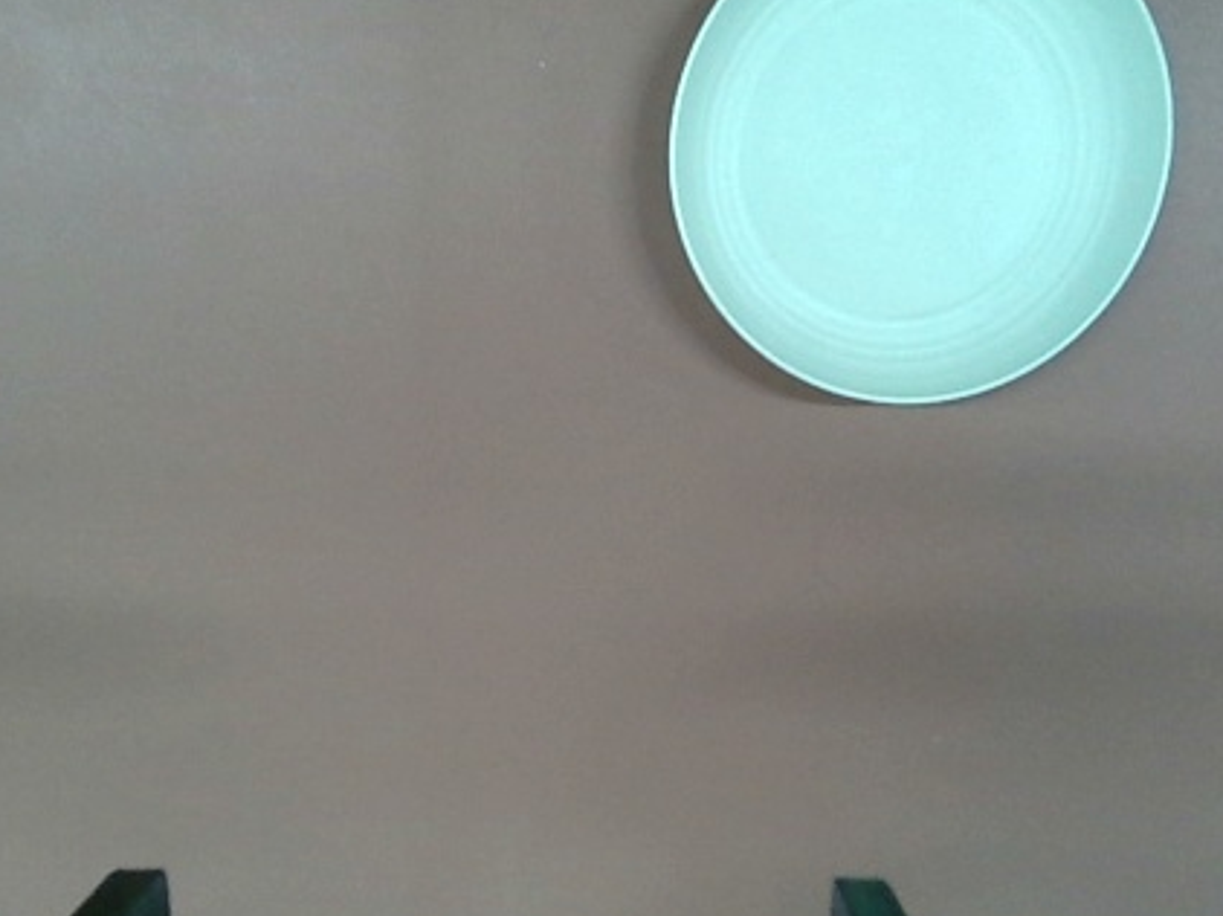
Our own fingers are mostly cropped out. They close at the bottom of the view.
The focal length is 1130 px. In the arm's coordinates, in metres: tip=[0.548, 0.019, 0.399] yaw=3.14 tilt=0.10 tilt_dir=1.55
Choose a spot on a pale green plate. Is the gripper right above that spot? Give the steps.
Pale green plate: at (920, 155)
Spot straight below the gripper: (555, 439)
Error right in the picture ≈ 0.171 m
Error up in the picture ≈ 0.132 m
Picture right, in the arm's axes = (cos(yaw), sin(yaw)) = (cos(3.14), sin(3.14)) = (-1.000, 0.002)
Picture up, in the arm's axes = (-sin(yaw), cos(yaw)) = (-0.002, -1.000)
Move = error right × picture right + error up × picture up = 0.171 × (-1.000, 0.002) + 0.132 × (-0.002, -1.000) = (-0.171, -0.132) m
Goal = tip + move = (0.548, 0.019) + (-0.171, -0.132) = (0.377, -0.113) m
Distance to move = √((-0.171)² + (-0.132)²) = 0.216 m
Lined up (within 0.02 m)? 0.216 ≥ 0.02, so no
